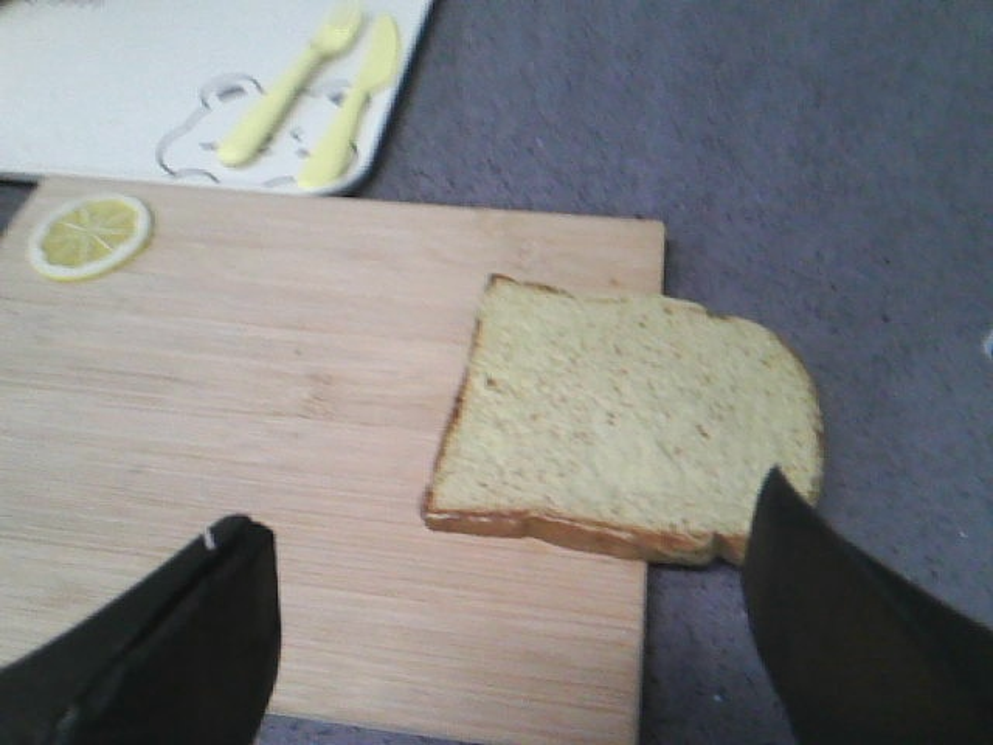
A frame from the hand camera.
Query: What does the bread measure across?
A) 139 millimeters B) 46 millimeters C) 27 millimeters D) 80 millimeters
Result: A)
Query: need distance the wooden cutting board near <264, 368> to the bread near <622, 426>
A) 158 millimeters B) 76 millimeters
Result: A)
